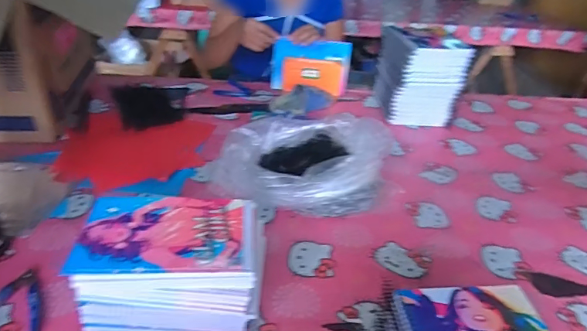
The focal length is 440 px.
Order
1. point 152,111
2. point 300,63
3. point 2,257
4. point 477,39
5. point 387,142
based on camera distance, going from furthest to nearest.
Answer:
point 477,39, point 300,63, point 152,111, point 387,142, point 2,257

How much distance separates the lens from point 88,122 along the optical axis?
3.323ft

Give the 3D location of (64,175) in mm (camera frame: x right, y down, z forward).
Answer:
(-441, 20, 842)

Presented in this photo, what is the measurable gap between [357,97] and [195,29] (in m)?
1.32

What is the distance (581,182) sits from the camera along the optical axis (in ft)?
3.22

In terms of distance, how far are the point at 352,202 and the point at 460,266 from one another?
20.4 cm

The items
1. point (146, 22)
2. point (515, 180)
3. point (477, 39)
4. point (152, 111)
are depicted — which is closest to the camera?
point (515, 180)

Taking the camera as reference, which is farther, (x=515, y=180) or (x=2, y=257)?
(x=515, y=180)

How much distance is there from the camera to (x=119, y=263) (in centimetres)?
49.9

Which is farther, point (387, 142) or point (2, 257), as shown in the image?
point (387, 142)

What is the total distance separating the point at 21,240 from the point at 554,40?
262.7 centimetres

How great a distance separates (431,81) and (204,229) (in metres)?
0.76

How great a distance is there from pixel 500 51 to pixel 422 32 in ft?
4.92

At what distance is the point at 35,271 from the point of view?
619 millimetres

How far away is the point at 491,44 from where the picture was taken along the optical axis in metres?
2.43

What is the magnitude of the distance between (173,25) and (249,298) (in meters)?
2.02

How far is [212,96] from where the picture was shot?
3.955ft

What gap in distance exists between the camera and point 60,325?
21.65 inches

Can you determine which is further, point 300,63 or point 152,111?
point 300,63

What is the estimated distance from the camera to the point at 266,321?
58.1 cm

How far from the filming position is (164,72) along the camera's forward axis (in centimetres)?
268.2

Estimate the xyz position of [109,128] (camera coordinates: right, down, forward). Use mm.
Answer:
(-423, -84, 1003)

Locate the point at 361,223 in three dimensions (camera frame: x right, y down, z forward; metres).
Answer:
(0.120, 0.104, 0.776)
